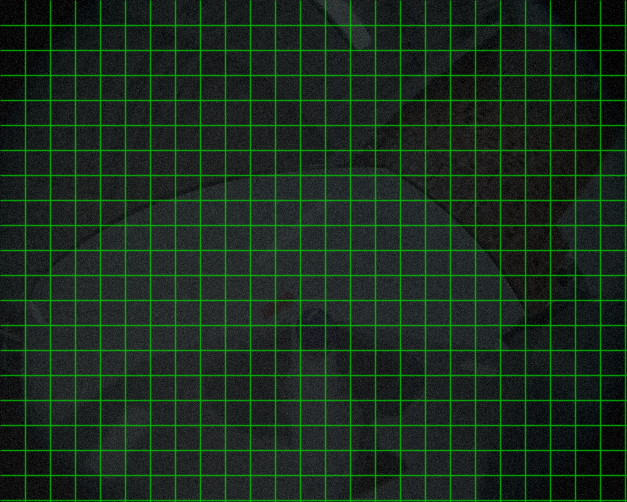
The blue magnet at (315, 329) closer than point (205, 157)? Yes.
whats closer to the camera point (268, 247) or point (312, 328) point (312, 328)
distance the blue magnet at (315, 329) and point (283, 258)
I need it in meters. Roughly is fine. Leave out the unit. 0.08
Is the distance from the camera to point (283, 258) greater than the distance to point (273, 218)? No.
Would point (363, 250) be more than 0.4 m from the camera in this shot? No.
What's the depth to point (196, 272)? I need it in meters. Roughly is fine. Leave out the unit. 0.14
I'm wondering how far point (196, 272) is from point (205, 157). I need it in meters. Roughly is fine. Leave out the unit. 1.34
